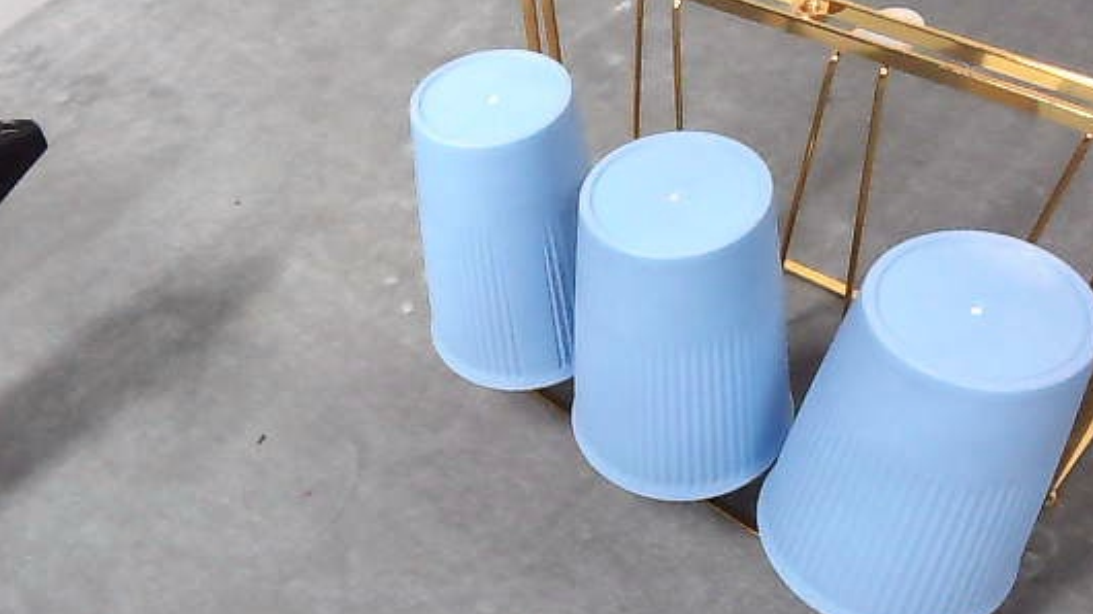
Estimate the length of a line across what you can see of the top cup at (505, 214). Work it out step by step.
Real size ≈ 12.4 cm
Endpoints: (491, 52), (522, 389)
Apparent size = √((522 − 491)² + (389 − 52)²) = 338 px
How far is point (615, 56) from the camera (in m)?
0.56
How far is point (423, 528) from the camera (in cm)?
39.8
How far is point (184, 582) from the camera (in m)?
0.41
